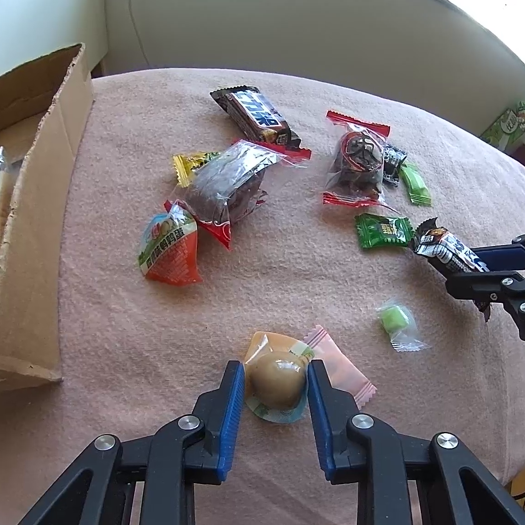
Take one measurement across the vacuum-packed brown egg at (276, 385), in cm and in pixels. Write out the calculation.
Actual span ~ 2.6 cm
Edges: (275, 408), (278, 351)
Span in pixels = sqrt((278 - 275)**2 + (408 - 351)**2) = 57 px
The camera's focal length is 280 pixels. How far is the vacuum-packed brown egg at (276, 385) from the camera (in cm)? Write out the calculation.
Distance = focal length * actual span / span in pixels = 280 * 2.6 / 57 = 12.8 cm
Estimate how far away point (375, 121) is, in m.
0.224
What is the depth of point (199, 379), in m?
0.125
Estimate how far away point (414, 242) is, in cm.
17.0
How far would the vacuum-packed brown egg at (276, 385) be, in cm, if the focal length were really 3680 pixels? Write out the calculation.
Distance = focal length * actual span / span in pixels = 3680 * 2.6 / 57 = 167.9 cm
